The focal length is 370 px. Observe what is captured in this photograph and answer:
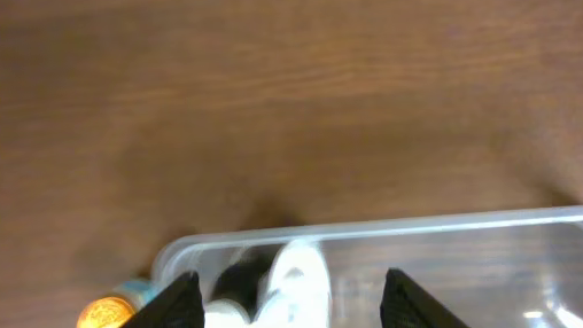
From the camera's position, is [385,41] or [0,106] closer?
[385,41]

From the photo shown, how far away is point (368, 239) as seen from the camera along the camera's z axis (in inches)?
11.67

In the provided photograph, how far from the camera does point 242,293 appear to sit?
0.738 feet

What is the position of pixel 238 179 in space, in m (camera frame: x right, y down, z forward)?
(-0.044, 0.013, 0.309)

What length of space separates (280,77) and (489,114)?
6.76 inches

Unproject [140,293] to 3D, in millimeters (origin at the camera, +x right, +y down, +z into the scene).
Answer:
(-113, 97, 281)

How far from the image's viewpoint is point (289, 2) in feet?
1.042

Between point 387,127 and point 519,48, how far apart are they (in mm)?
125

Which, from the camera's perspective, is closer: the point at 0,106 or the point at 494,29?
the point at 494,29

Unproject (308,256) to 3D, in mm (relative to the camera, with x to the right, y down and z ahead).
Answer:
(9, 50, 204)

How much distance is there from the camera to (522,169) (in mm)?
289

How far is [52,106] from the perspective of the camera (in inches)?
12.96

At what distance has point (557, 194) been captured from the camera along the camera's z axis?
28.5 centimetres

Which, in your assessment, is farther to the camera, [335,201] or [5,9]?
[5,9]

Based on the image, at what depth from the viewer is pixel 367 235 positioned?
297mm

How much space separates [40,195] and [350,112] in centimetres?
27.5

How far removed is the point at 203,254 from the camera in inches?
8.52

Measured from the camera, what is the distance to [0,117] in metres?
0.333

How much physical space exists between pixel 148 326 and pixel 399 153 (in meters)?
0.260

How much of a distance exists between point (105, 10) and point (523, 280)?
0.419m
